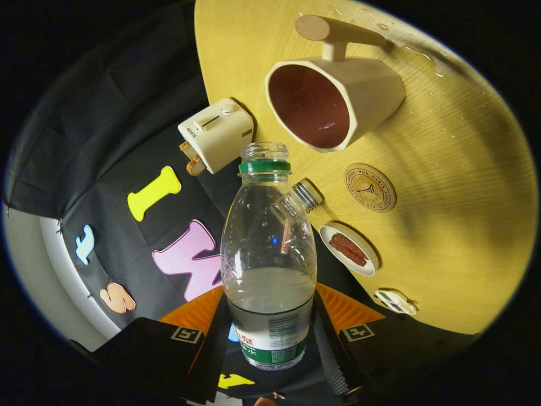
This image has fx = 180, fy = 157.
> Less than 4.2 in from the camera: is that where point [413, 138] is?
No.
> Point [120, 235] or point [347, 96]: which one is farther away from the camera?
point [120, 235]
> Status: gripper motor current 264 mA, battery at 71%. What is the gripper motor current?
264 mA
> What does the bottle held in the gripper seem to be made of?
It seems to be made of clear plastic.
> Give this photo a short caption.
Gripper holding an open bottle near a tabletop
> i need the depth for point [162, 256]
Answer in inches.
25.5
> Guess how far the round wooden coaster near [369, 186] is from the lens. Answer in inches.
10.8
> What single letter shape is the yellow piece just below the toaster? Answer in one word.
I
